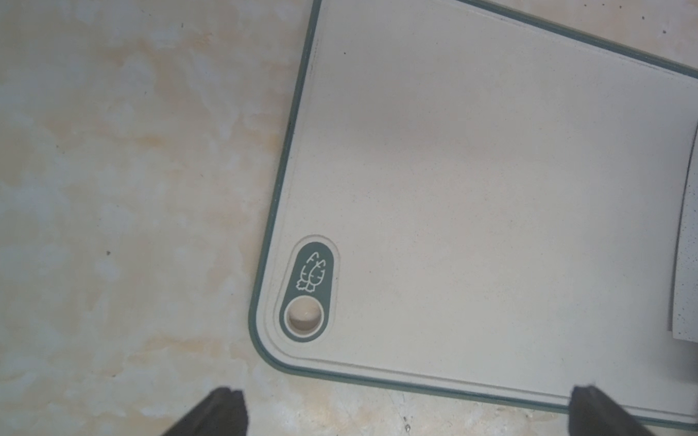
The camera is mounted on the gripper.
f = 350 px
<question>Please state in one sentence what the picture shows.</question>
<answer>The picture shows a pale cutting board with a grey-green edge resting on a marbled beige surface, with part of a speckled object visible on the right.</answer>
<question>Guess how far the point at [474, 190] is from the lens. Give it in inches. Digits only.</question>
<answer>10.1</answer>
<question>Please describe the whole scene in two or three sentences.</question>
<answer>A pale cutting board with a grey-green rim lies on a beige, marbled surface. Near one corner, the board has a grey-green patch with a hole and a white line drawing that resembles vegetables. A pale, speckled object is partly visible at the right edge, and two dark, blurred gripper tips appear along the bottom.</answer>
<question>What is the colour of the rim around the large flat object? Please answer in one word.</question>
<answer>Green</answer>
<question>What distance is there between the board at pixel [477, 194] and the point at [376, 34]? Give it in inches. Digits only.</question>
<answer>5.4</answer>
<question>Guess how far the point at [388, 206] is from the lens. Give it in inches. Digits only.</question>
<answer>10.0</answer>
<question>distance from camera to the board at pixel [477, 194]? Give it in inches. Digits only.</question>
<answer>10.1</answer>
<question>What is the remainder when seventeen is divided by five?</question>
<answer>The remainder is two.</answer>
